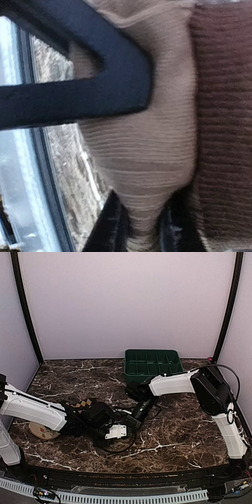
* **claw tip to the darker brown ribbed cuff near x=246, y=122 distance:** 4 cm
